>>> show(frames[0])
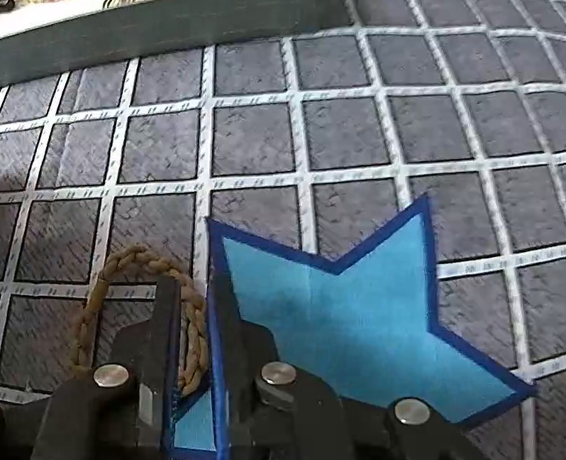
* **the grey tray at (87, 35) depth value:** 17.9 cm
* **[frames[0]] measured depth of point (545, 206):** 16.4 cm
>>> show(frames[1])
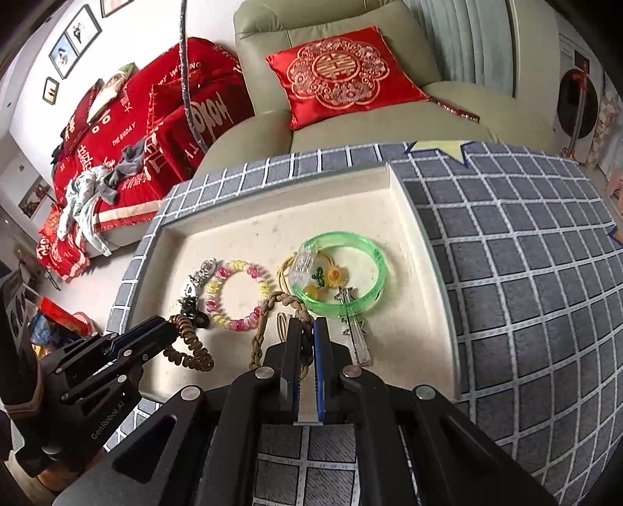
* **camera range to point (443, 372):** 13.2 cm
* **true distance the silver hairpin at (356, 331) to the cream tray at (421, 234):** 8.4 cm
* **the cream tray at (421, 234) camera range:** 15.9 cm
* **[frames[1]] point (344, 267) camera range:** 19.7 cm
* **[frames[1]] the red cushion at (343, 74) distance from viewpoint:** 52.1 cm
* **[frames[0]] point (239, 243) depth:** 15.8 cm
